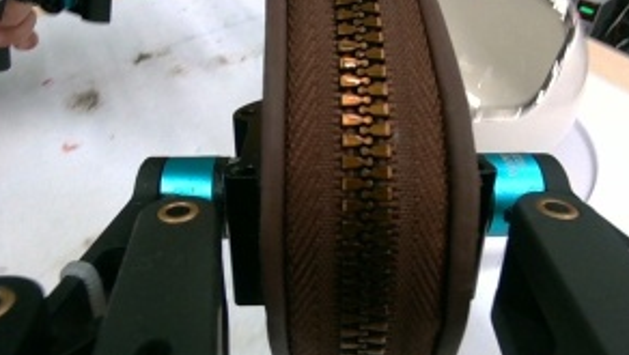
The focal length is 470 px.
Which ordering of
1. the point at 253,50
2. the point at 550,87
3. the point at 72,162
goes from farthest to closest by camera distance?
1. the point at 253,50
2. the point at 72,162
3. the point at 550,87

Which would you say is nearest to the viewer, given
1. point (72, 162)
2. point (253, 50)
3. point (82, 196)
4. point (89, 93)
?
point (82, 196)

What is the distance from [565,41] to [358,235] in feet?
0.555

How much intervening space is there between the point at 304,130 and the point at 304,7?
0.022 meters

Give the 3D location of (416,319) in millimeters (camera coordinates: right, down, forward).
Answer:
(16, 23, 77)

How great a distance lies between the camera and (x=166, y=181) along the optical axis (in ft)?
0.289

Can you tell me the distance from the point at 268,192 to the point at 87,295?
0.030m

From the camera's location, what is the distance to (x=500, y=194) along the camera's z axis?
8.9 centimetres

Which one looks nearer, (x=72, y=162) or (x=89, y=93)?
(x=72, y=162)

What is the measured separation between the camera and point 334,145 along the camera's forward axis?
70mm

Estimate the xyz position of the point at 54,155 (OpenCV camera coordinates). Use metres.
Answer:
(-0.179, -0.015, 0.316)

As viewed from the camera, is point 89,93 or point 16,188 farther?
point 89,93

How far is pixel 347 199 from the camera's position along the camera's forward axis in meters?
0.069

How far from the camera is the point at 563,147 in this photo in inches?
11.02

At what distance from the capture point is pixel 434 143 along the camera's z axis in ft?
0.239

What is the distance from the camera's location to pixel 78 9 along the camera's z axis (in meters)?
0.263

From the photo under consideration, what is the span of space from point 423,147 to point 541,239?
0.071 feet

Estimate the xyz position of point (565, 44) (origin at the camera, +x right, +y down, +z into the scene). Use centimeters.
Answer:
(10.2, -5.4, 19.0)

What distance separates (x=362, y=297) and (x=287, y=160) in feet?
0.080

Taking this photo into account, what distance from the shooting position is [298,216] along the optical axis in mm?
70

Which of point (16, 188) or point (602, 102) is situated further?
point (602, 102)

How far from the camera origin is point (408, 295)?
0.074 metres
